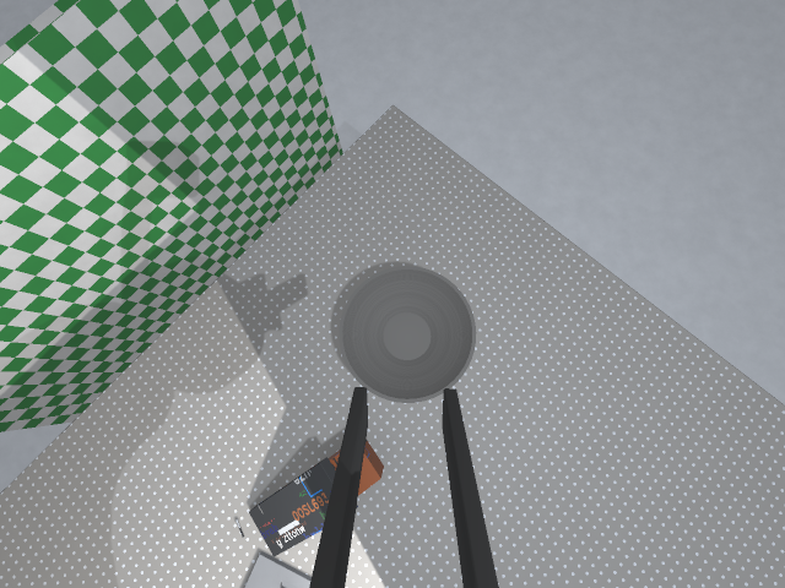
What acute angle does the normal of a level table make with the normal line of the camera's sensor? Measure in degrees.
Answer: 12
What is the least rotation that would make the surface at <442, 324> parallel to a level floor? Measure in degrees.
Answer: 44
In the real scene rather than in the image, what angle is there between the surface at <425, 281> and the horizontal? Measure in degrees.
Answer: 54
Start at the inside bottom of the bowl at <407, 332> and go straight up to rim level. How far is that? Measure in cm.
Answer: 5.8
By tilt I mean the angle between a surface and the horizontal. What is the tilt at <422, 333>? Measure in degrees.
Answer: 0
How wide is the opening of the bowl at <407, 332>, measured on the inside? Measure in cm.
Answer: 17.4
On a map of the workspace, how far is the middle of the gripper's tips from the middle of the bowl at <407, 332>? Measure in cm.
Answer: 6.8
